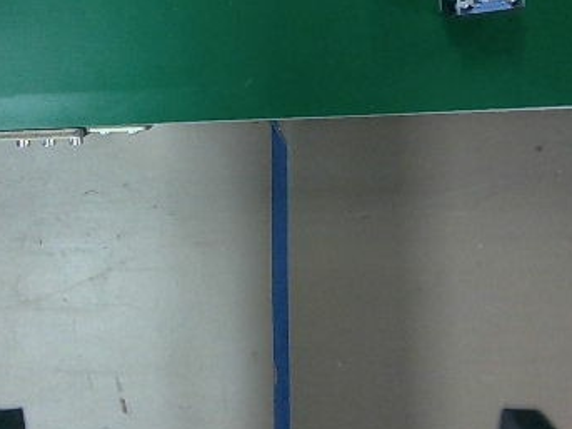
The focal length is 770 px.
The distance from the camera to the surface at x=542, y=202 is 50.3 cm.
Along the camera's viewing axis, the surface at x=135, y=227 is 48.2 cm out.
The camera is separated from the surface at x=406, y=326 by 51.1 cm.
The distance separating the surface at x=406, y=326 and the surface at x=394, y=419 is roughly 6.3 cm.
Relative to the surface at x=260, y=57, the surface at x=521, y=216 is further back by 10.5 cm.
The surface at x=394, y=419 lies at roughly 52.2 cm from the camera.
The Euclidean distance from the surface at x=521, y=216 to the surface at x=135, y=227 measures 24.1 cm.
